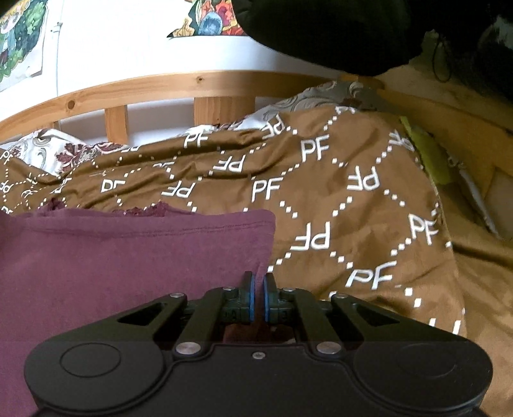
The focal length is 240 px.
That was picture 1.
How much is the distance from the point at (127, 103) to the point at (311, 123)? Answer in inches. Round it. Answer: 14 inches
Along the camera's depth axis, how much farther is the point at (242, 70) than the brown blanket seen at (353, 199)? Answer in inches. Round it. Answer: 7 inches
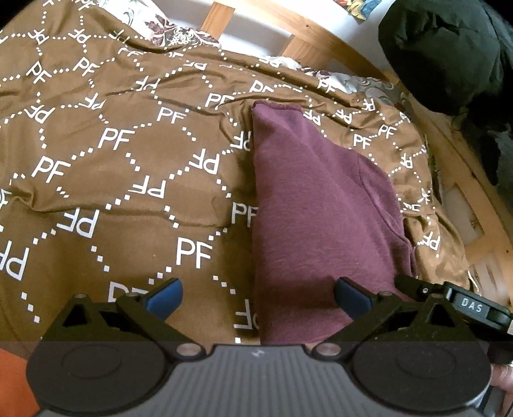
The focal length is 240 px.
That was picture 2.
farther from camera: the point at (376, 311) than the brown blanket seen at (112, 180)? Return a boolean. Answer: false
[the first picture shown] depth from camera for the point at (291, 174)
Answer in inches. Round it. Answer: 10 inches
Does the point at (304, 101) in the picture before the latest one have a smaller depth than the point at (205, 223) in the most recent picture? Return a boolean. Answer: false
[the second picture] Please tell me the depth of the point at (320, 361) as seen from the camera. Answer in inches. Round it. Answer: 2 inches
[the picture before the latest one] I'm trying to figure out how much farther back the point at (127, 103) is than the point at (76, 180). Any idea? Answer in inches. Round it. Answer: 5 inches
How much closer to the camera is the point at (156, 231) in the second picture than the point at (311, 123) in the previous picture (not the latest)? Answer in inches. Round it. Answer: 3 inches
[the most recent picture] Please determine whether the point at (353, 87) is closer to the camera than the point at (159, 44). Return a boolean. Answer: false
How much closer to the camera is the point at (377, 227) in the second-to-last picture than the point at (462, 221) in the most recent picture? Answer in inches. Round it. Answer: 9 inches
